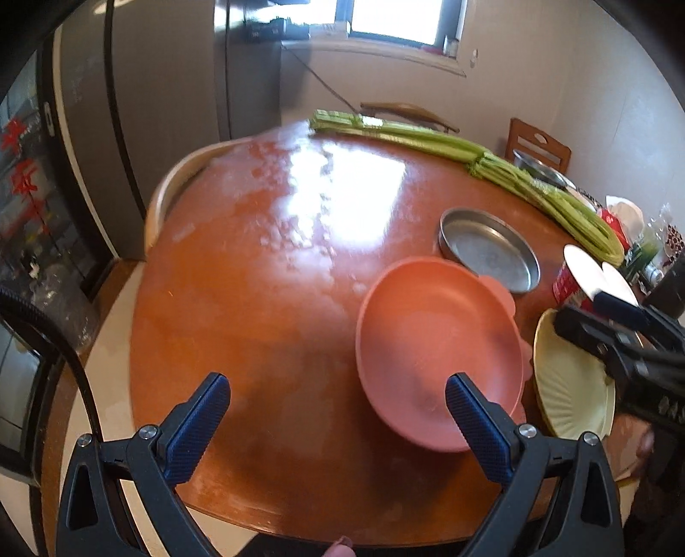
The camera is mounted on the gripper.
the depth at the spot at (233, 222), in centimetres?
26.8 centimetres.
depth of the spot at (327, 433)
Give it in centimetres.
15.2 centimetres.
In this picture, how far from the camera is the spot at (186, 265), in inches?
8.8 inches.
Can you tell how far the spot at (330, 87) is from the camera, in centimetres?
99.9 centimetres.
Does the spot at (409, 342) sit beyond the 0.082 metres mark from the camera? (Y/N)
Y.
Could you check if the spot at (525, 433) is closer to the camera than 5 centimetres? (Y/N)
N.
